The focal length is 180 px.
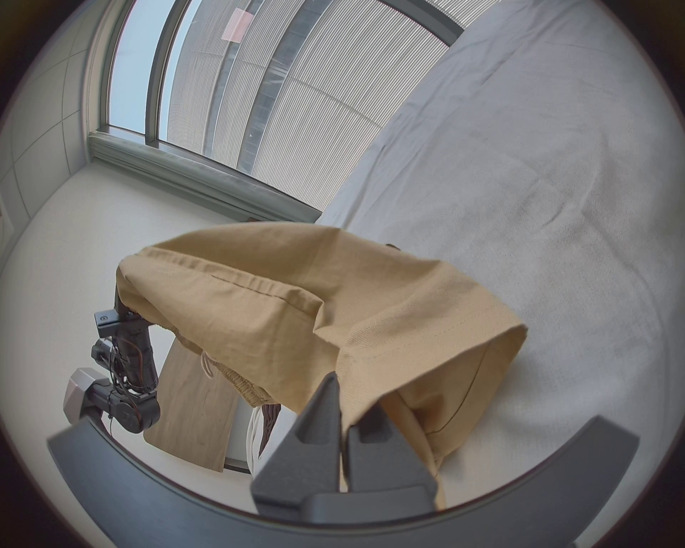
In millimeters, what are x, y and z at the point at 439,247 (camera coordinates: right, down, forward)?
(109, -31, 192)

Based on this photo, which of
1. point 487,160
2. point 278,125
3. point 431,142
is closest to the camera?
point 487,160

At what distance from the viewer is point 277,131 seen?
37.67 inches

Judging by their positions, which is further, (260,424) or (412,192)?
(260,424)

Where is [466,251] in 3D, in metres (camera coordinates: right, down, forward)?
(0.120, -0.022, 0.157)

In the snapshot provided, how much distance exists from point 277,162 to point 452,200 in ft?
4.223

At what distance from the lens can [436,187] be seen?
232 millimetres

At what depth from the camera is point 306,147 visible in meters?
1.032

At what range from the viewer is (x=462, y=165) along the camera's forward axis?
0.194m

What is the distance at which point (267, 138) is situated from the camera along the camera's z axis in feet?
3.265

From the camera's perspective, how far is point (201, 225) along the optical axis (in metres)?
1.133

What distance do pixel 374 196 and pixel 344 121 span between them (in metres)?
0.831

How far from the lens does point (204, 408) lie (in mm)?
586

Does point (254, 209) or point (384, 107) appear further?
point (254, 209)

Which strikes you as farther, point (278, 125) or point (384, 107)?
point (278, 125)

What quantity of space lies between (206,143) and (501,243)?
1728 millimetres

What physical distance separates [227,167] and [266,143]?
0.384 m

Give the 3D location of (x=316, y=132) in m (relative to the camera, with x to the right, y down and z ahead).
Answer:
(-0.155, -0.868, 0.958)

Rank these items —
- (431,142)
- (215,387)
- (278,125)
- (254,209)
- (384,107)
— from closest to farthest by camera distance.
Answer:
(431,142) < (215,387) < (384,107) < (278,125) < (254,209)

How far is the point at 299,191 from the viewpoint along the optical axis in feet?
4.190

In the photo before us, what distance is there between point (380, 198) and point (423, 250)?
23.9cm

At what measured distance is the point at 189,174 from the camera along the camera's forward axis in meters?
0.954

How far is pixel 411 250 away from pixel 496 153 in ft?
0.524
